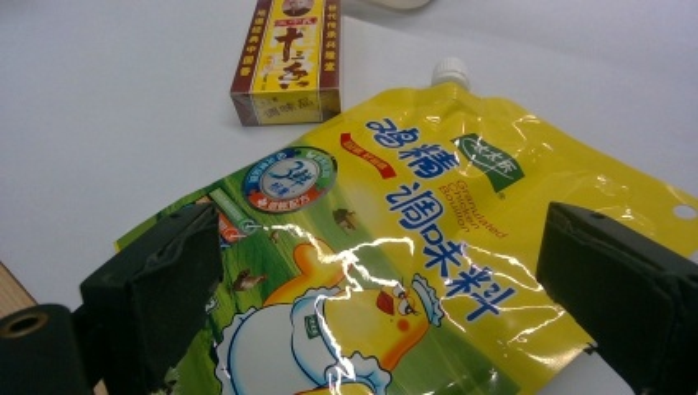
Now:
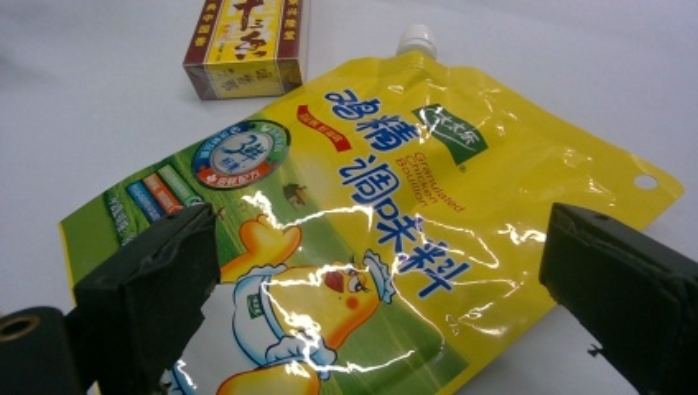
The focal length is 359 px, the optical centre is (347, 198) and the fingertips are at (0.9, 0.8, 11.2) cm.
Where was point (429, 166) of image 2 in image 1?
[470, 193]
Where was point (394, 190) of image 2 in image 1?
[438, 216]
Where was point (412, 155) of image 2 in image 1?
[454, 183]
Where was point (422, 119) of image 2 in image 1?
[460, 148]
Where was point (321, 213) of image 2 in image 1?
[371, 237]
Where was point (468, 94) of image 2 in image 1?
[502, 124]
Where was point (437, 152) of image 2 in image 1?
[477, 180]
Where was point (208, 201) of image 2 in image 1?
[259, 223]
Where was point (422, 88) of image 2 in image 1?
[457, 118]
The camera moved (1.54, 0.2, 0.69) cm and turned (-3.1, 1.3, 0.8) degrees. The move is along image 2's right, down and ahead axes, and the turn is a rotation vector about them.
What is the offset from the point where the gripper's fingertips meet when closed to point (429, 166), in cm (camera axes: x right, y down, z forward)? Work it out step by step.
Same point in image 1: (470, 193)
Lens distortion: small
Without the rotation = (470, 193) rotated by (3.1, -1.3, -0.8) degrees = (461, 172)
Shift in x = 461 - 429 = 32 px
Pixels from centre = 461 - 347 = 114 px
Depth = (focal length · move right - pixels from centre · move ahead) / shift = (359 · 1.54 - 114 · 0.69) / 32 = (552.86 - 78.66) / 32 = 474.2 / 32 = 14.8 cm
Right of the camera = (x - centre x) · depth / focal length = (429 - 347) · 14.8 / 359 = 3.4 cm
Down from the camera = (y - centre y) · depth / focal length = (166 - 198) · 14.8 / 359 = -1.3 cm
From the fingertips = (right, down, depth) - fingertips = (3.4, -1.3, 14.8) - (0.9, 0.8, 11.2) = (2.5, -2.1, 3.6) cm
Would the fingertips close on that exact spot? no
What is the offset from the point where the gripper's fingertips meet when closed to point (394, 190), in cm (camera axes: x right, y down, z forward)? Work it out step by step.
Same point in image 1: (438, 216)
Lens distortion: small
Without the rotation = (438, 216) rotated by (3.1, -1.3, -0.8) degrees = (429, 195)
Shift in x = 429 - 394 = 35 px
Pixels from centre = 429 - 347 = 82 px
Depth = (focal length · move right - pixels from centre · move ahead) / shift = (359 · 1.54 - 82 · 0.69) / 35 = (552.86 - 56.58) / 35 = 496.28 / 35 = 14.2 cm
Right of the camera = (x - centre x) · depth / focal length = (394 - 347) · 14.2 / 359 = 1.9 cm
Down from the camera = (y - centre y) · depth / focal length = (190 - 198) · 14.2 / 359 = -0.3 cm
From the fingertips = (right, down, depth) - fingertips = (1.9, -0.3, 14.2) - (0.9, 0.8, 11.2) = (1.0, -1.1, 3.0) cm
Would the fingertips close on that exact spot? no
